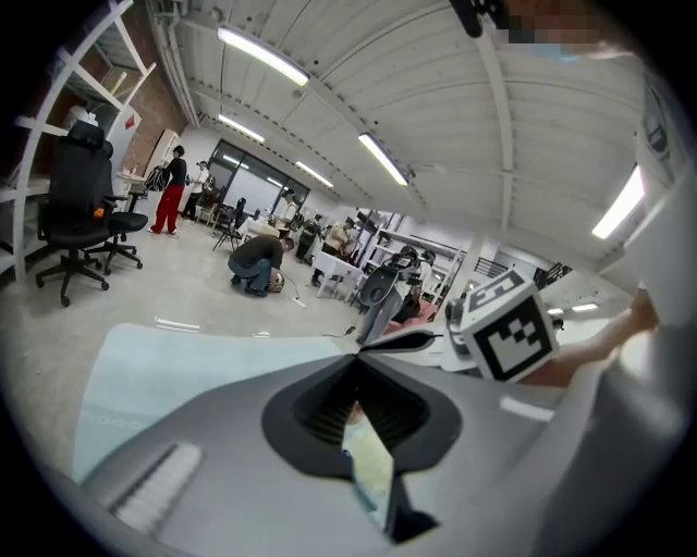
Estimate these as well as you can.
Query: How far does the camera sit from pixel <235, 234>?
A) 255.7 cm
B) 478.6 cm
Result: A
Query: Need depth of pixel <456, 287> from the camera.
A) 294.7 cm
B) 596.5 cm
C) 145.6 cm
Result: A
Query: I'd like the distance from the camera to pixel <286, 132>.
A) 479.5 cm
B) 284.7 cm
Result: B
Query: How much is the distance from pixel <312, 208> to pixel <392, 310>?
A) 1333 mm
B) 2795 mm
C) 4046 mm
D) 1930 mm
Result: C
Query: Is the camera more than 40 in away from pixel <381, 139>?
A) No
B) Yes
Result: B
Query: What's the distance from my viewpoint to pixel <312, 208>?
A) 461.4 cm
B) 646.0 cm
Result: A
